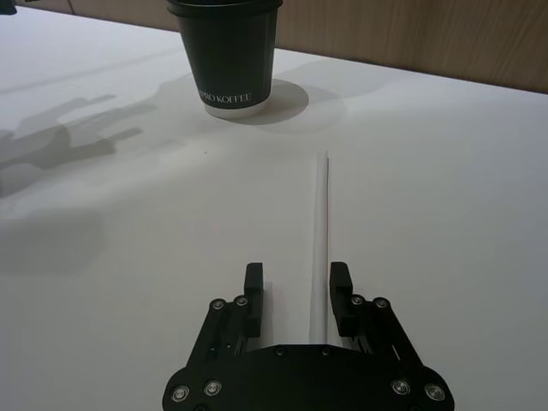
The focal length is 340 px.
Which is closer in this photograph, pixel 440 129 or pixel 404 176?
pixel 404 176

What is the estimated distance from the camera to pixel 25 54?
1.426 ft

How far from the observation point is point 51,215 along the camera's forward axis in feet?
0.733

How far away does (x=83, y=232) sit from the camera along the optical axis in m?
0.212

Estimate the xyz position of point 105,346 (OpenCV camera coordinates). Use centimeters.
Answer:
(-8.0, 6.7, 15.8)

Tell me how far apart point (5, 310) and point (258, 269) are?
13.5 cm

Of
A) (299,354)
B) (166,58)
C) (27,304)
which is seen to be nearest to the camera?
(299,354)

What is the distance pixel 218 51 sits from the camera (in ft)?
0.832

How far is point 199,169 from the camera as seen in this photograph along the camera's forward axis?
0.254m

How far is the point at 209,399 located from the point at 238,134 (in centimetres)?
22.2

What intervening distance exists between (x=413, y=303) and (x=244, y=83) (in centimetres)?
20.7

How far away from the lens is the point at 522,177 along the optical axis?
244 millimetres

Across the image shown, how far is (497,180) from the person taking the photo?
0.242m

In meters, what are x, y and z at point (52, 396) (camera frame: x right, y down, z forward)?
(-0.095, 0.082, 0.142)

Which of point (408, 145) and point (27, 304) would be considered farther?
point (408, 145)

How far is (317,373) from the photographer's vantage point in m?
0.105

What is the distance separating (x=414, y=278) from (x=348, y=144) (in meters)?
0.128

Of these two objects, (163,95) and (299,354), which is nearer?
(299,354)

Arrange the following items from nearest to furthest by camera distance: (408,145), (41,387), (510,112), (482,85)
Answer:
(41,387), (408,145), (510,112), (482,85)

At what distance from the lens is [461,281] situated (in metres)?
0.183

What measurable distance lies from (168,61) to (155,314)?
34.0 cm

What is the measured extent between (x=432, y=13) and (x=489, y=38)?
6.0 cm

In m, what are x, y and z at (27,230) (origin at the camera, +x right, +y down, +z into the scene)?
(-0.159, 0.016, 0.214)
